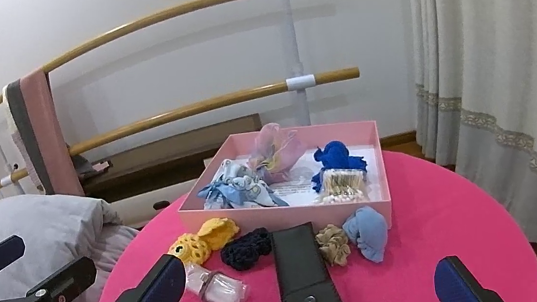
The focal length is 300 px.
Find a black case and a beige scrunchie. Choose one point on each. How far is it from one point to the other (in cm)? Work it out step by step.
Black case: at (307, 287), depth ~ 28.1 cm
Beige scrunchie: at (335, 245), depth ~ 33.1 cm
Difference in the image plane ~ 4.5 cm
Depth difference = 33.1 - 28.1 = 5.0 cm
Total distance = sqrt(difference in the image plane**2 + depth difference**2) = sqrt(4.5**2 + 5.0**2) = 6.7 cm
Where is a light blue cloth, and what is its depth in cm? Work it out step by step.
Position in the image: (367, 234)
Opposite edges: (356, 246), (386, 220)
Size in pixels = sqrt((386 - 356)**2 + (246 - 220)**2) = 40 px
Actual size ~ 4.5 cm
Distance from the camera = focal length * actual size / size in pixels = 300 * 4.5 / 40 = 33.8 cm
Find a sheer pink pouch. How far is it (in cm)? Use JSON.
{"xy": [276, 152], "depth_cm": 49.6}
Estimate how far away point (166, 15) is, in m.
1.084
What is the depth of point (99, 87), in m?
1.370
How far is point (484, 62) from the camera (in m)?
1.087
